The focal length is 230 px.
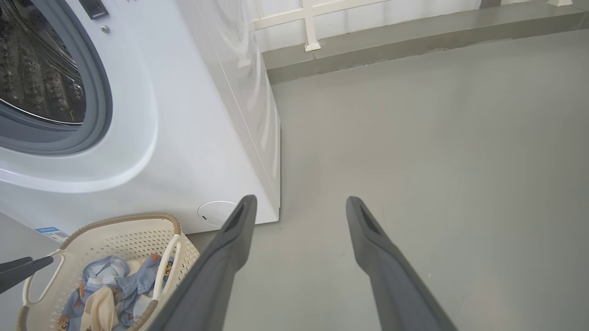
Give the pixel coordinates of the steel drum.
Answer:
(37,78)

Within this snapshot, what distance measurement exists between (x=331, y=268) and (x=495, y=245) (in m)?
0.289

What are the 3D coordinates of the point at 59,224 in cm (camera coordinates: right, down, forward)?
(-51.8, 12.9, 47.2)

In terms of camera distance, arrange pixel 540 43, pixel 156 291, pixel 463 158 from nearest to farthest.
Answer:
pixel 156 291, pixel 463 158, pixel 540 43

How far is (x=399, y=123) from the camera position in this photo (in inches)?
25.91

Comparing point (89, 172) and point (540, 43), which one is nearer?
point (89, 172)

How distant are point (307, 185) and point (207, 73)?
0.372m

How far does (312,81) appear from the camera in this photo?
95.5 centimetres

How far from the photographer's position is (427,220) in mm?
443

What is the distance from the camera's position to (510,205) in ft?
1.393

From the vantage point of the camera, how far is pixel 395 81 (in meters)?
0.817

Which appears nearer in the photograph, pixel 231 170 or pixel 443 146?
pixel 231 170

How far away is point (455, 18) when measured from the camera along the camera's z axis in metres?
0.961

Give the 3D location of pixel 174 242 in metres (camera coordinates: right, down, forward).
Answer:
(-0.198, 0.126, 0.368)

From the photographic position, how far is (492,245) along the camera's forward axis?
0.386 meters

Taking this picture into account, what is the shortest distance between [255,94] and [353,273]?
1.269ft

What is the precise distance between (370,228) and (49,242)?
0.932 meters

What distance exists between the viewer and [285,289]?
0.416 metres
